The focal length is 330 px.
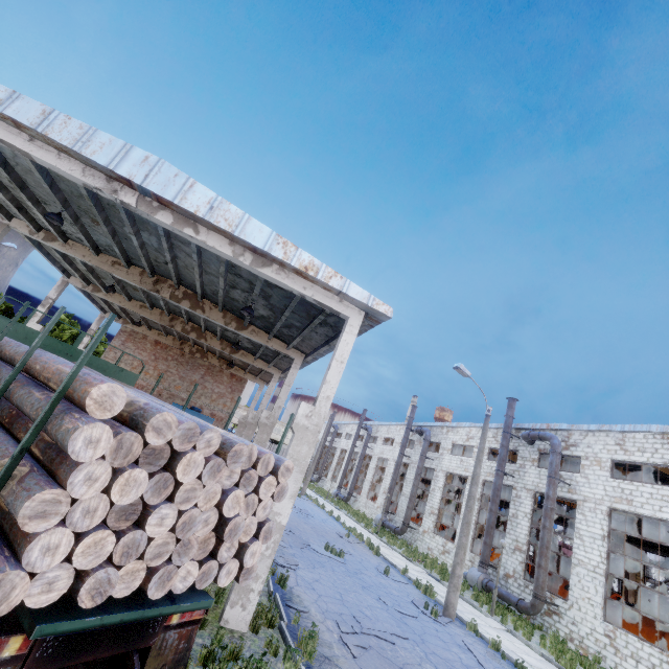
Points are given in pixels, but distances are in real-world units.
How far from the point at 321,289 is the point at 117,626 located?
25.1ft

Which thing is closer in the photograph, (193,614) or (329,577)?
(193,614)

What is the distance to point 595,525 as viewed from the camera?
17891 mm

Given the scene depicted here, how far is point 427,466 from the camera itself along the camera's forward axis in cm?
3278

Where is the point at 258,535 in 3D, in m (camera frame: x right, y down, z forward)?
(-1.07, 2.83, 4.71)

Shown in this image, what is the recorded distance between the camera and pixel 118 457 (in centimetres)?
315

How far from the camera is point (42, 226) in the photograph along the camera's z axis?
13.6m

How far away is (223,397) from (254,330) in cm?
1397

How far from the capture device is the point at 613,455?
18.6 metres

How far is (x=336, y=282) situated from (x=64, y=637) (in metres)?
7.91

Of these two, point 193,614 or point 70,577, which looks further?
point 193,614

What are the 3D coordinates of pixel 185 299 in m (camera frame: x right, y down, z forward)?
(-6.67, -1.57, 14.97)

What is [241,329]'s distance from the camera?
15492mm

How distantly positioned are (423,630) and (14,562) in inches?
509

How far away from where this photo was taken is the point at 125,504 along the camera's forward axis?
316 cm

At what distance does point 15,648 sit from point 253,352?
18152 mm

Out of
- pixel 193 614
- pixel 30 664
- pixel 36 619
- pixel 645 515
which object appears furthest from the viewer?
pixel 645 515

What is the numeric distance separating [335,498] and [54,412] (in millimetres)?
47551

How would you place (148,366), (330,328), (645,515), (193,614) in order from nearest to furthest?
(193,614)
(330,328)
(645,515)
(148,366)

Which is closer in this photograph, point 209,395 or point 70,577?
point 70,577

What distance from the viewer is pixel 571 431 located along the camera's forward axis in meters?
21.4

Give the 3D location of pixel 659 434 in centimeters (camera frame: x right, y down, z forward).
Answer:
(1663, 512, 1714)

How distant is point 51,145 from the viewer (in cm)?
796
